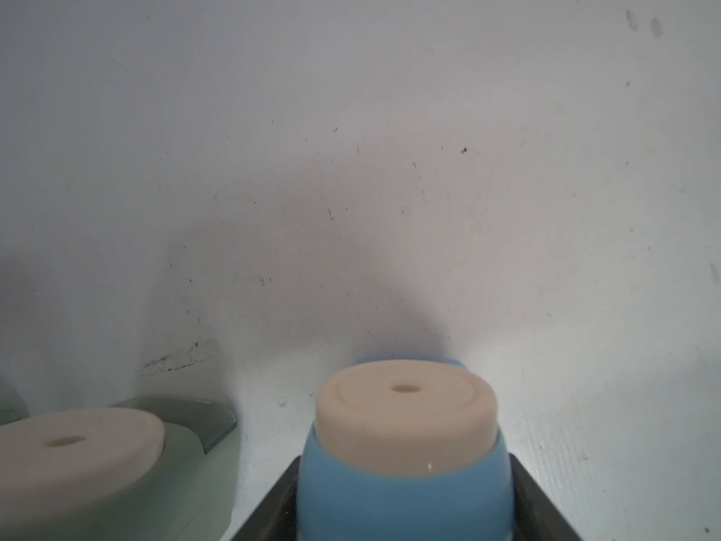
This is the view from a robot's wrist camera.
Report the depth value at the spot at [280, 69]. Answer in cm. roughly 16.9 centimetres
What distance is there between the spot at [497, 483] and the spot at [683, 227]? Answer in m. roughly 0.172 metres
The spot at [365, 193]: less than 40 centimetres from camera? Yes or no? yes
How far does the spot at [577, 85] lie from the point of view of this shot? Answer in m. roughly 0.154 metres
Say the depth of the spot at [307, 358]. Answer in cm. roughly 15.9 centimetres
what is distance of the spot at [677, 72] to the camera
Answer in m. roughly 0.150 metres
